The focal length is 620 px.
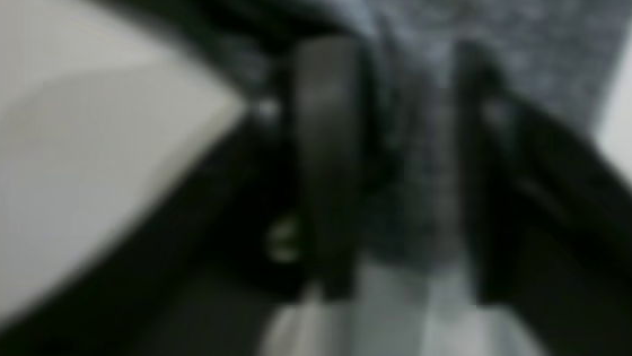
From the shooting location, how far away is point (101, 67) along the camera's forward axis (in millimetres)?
124

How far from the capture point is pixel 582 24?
0.109m

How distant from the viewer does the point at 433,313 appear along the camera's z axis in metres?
0.119

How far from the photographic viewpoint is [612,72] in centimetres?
11.1

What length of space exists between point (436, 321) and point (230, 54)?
0.064 meters

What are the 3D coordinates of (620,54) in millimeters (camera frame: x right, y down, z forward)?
(58, -23, 110)

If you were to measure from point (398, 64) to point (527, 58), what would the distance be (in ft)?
0.081

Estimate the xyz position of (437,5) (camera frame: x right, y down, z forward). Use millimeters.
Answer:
(23, -32, 112)

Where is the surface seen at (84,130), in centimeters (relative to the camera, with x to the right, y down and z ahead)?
(-4.4, -0.9, 12.6)

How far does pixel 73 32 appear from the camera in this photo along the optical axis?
123 millimetres

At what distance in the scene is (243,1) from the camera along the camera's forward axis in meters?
0.114

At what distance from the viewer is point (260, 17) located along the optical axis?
114 mm

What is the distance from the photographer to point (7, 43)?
125mm

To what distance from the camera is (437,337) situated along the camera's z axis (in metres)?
0.119
